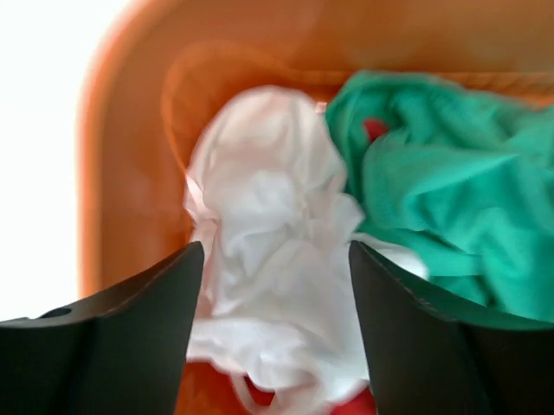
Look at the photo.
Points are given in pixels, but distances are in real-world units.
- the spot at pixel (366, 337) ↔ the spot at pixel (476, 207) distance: 3.1 in
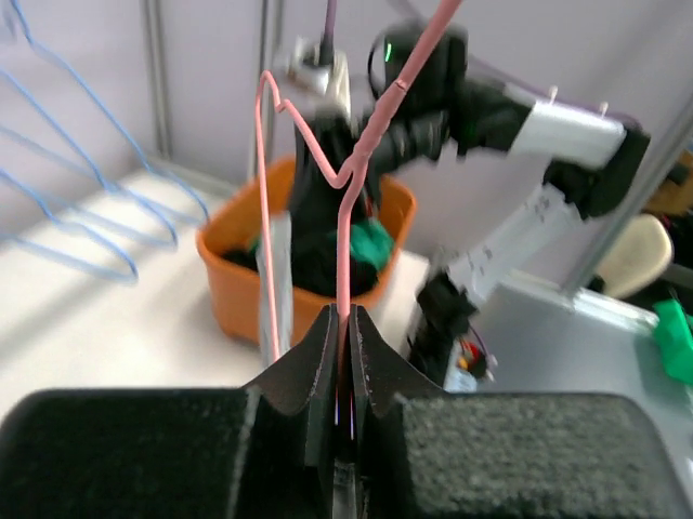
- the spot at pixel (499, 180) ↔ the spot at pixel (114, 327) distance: 29.1 in
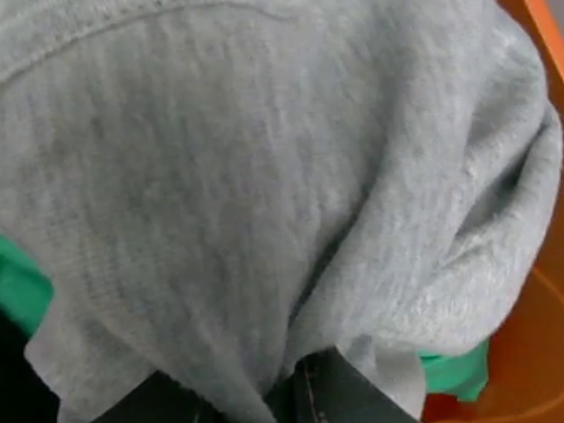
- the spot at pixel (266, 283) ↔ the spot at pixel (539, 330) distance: 9.8 in
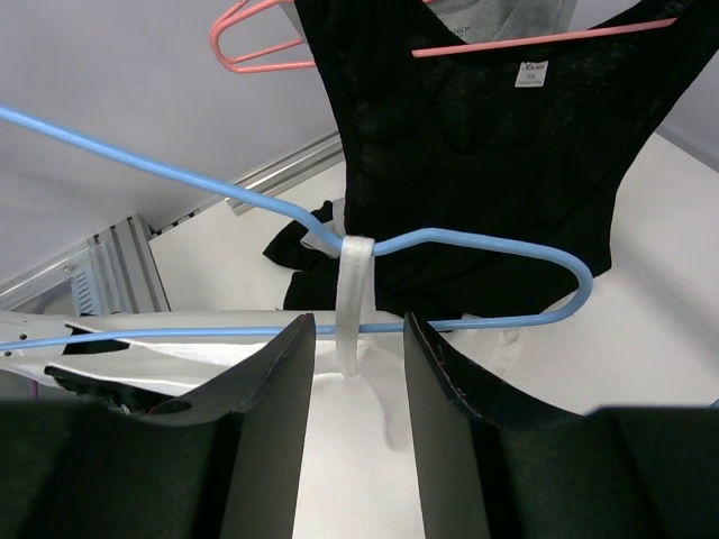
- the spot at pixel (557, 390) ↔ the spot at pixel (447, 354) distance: 16.3 in
